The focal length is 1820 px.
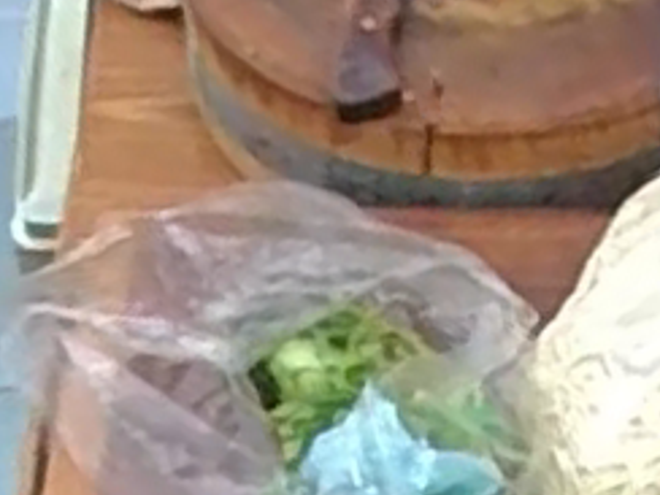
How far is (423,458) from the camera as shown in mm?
648

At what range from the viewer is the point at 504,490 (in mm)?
666

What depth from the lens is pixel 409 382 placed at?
0.68m

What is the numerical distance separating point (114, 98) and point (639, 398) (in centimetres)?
41.2

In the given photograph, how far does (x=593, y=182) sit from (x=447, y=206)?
0.07 m

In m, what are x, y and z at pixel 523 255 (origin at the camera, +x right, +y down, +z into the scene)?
(0.089, 0.004, 0.839)

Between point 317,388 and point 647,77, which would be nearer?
point 317,388

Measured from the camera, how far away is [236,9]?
900mm

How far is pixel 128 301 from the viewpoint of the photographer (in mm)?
735

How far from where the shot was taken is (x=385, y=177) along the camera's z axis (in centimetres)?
85.8

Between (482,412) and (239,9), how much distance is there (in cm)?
29.0

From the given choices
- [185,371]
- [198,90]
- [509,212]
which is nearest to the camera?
[185,371]

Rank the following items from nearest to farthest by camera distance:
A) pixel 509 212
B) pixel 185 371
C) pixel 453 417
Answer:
pixel 453 417, pixel 185 371, pixel 509 212

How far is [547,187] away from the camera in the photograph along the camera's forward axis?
84.4cm

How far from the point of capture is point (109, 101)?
3.241 feet

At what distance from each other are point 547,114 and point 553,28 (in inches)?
2.86

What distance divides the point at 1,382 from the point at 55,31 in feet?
2.04

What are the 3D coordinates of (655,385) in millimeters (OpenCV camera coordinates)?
(122, 52, 674)

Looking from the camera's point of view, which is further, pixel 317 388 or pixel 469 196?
pixel 469 196

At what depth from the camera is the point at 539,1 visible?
0.92 metres

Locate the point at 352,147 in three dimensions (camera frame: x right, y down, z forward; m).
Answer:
(0.011, -0.047, 0.859)

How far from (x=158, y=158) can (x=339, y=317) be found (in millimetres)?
231

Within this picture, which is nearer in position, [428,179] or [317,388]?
[317,388]
